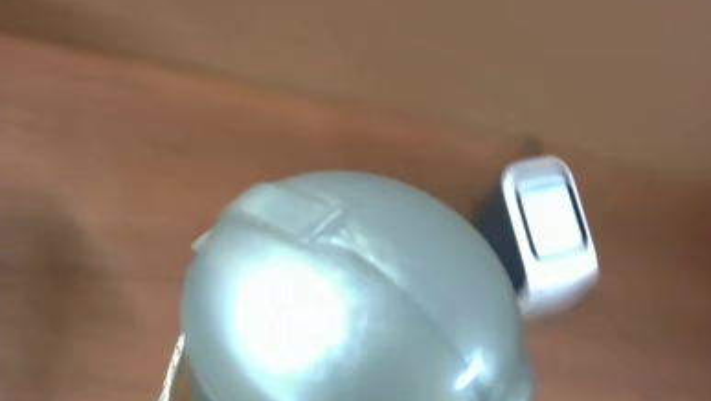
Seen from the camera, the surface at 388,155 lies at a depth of 653 millimeters.
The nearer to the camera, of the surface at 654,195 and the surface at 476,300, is the surface at 476,300.
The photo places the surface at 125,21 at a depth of 568 millimeters.
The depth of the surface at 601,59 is 616 millimeters.
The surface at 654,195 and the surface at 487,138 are 227 millimeters apart.
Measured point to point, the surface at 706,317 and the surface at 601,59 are 308 millimeters apart.
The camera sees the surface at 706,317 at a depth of 674 millimeters.
